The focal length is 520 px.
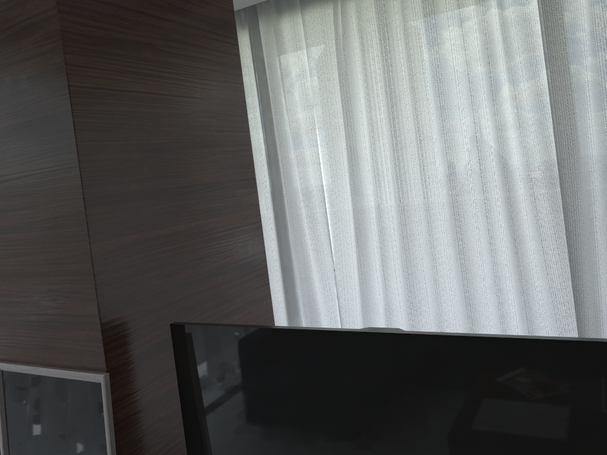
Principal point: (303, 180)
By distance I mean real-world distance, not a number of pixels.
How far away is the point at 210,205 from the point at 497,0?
1.47m

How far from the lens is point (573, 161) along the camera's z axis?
2111 millimetres

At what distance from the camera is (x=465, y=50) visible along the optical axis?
90.5 inches

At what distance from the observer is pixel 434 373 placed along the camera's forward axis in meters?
1.09

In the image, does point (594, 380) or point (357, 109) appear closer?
point (594, 380)

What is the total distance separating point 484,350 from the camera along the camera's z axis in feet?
3.40

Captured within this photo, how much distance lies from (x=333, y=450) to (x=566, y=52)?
5.71 ft

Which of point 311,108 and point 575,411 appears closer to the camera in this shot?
point 575,411

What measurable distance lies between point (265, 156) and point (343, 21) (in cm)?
84

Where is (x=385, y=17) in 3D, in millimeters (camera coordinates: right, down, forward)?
(384, -764, 2449)

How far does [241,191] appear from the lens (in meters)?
1.96

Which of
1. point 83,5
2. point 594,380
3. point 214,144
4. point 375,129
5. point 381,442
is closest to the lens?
point 594,380

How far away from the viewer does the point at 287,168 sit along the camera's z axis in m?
2.78

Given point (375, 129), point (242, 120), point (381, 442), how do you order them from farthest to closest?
point (375, 129) → point (242, 120) → point (381, 442)

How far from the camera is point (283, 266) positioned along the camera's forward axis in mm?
2851

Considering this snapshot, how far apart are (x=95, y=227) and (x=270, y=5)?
1.74m

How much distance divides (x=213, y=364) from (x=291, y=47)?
1803 millimetres

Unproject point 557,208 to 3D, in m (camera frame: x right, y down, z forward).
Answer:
(1.06, 0.11, 2.18)

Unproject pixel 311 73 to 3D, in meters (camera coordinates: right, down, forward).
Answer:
(0.04, -0.55, 2.70)

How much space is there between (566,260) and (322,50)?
149cm

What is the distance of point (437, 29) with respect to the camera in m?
2.34

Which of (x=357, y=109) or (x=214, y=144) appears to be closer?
(x=214, y=144)

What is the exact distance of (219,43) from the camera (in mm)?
1938
